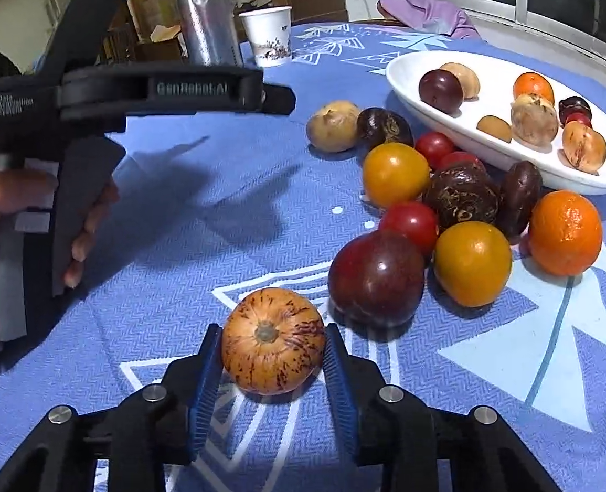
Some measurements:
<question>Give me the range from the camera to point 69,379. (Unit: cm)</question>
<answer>12.3</answer>
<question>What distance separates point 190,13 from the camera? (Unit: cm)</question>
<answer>30.7</answer>
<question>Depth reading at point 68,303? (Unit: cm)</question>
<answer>15.6</answer>
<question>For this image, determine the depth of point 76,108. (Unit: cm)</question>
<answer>9.4</answer>
